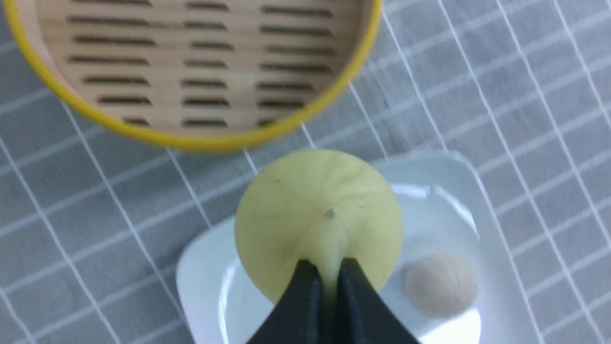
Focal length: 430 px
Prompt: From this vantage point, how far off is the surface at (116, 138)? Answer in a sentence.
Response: Looking through the camera, the surface at (116, 138) is about 30.6 centimetres away.

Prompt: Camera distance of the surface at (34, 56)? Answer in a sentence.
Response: The camera is separated from the surface at (34, 56) by 23.4 centimetres.

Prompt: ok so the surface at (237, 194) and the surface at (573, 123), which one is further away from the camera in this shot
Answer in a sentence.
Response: In terms of distance to the camera, between the surface at (237, 194) and the surface at (573, 123) the larger belongs to the surface at (573, 123).

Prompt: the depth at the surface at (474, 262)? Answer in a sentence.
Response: The distance from the camera to the surface at (474, 262) is 34.5 centimetres.

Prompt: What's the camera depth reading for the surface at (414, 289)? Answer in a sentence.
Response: The surface at (414, 289) sits 33.5 centimetres from the camera.

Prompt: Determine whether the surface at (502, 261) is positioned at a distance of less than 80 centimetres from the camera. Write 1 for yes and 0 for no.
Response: 1

